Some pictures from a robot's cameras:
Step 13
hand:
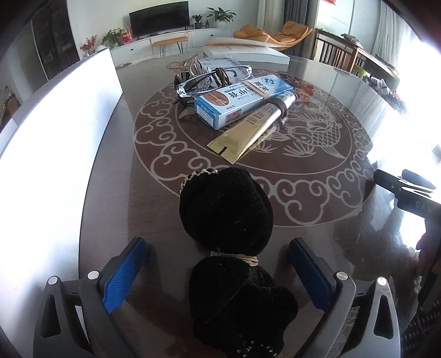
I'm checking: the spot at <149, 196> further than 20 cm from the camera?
No.
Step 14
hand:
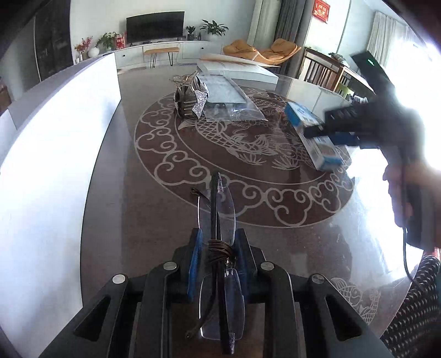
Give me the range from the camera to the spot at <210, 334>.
9.1 cm.
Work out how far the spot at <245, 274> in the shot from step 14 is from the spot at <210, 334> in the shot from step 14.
6.6 cm.
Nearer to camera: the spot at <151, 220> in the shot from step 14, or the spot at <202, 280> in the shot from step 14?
The spot at <202, 280> in the shot from step 14.
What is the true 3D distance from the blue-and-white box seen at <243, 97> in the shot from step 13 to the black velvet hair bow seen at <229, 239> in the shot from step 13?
16.5 cm.
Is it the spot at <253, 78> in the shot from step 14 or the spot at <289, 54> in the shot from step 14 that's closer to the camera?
The spot at <253, 78> in the shot from step 14.
